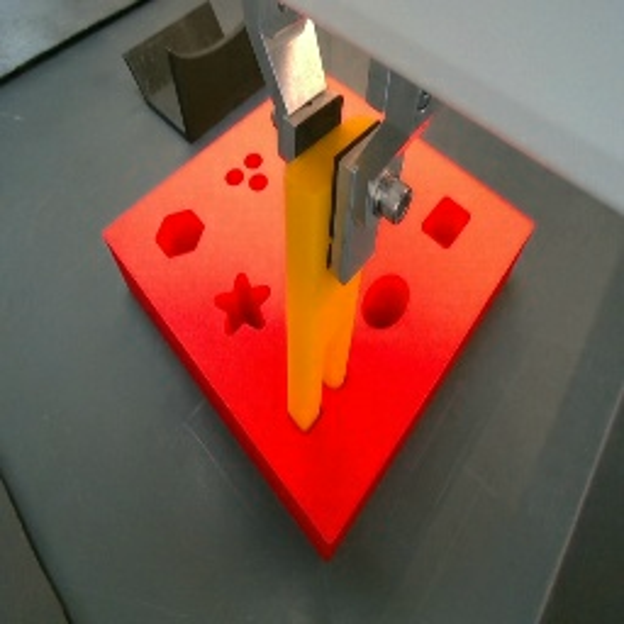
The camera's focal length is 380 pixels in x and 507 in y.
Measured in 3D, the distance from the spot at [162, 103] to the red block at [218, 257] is 0.234 meters.
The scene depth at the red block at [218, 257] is 0.265 meters.
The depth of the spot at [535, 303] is 0.305 meters.
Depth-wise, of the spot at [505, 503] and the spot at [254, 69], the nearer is the spot at [505, 503].
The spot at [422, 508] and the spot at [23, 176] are 0.429 meters apart.
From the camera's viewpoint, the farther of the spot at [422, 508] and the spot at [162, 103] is the spot at [162, 103].
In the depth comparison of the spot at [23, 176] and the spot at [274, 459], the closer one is the spot at [274, 459].
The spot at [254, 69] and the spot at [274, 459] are 0.339 meters apart.
